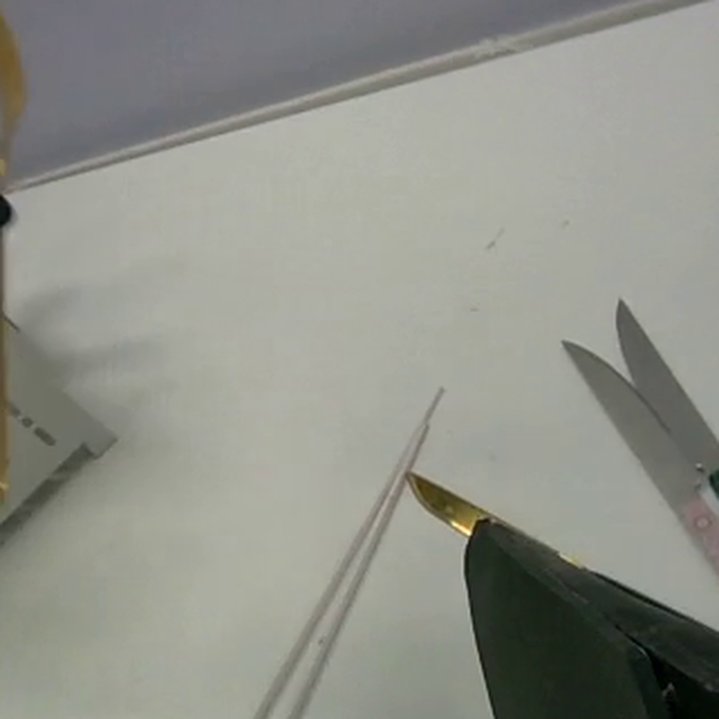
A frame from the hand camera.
Input: Sideways adjustment for the knife seen at (652, 377), in m? A rough figure will do. Leave out the unit. Positive means right.
Output: 0.21
Input: In gripper-forward terms, how far away is the knife seen at (652, 377) from the tips, in m? A rough figure will do. Leave out the unit.
Output: 0.22
